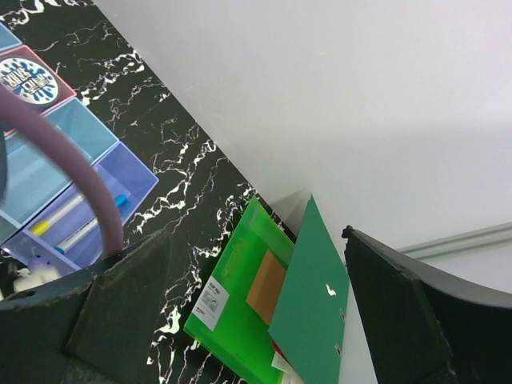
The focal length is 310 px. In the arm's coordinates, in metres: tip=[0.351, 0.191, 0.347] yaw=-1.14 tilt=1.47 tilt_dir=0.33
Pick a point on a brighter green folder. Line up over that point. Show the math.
Brighter green folder: at (222, 322)
Spot straight below the gripper: (41, 323)
Gap right in the picture ~ 0.260 m
Gap up in the picture ~ 0.035 m
Picture right, in the arm's axes = (cos(yaw), sin(yaw)) = (cos(-1.14), sin(-1.14)) = (0.418, -0.909)
Picture up, in the arm's axes = (-sin(yaw), cos(yaw)) = (0.909, 0.418)
Move = gap right * picture right + gap up * picture up = 0.260 * (0.418, -0.909) + 0.035 * (0.909, 0.418) = (0.140, -0.222) m
Target = tip + move = (0.351, 0.191) + (0.140, -0.222) = (0.491, -0.031) m
Distance to move = sqrt(0.140**2 + (-0.222)**2) = 0.262 m
Lined up before moving (within 0.02 m)? 0.262 >= 0.02, so no
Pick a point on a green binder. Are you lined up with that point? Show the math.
Green binder: at (308, 320)
Spot straight below the gripper: (41, 323)
Gap right in the picture ~ 0.367 m
Gap up in the picture ~ 0.038 m
Picture right, in the arm's axes = (cos(yaw), sin(yaw)) = (cos(-1.14), sin(-1.14)) = (0.418, -0.909)
Picture up, in the arm's axes = (-sin(yaw), cos(yaw)) = (0.909, 0.418)
Move = gap right * picture right + gap up * picture up = 0.367 * (0.418, -0.909) + 0.038 * (0.909, 0.418) = (0.188, -0.318) m
Target = tip + move = (0.351, 0.191) + (0.188, -0.318) = (0.539, -0.127) m
Distance to move = sqrt(0.188**2 + (-0.318)**2) = 0.369 m
Lined up (within 0.02 m)? 0.369 >= 0.02, so no
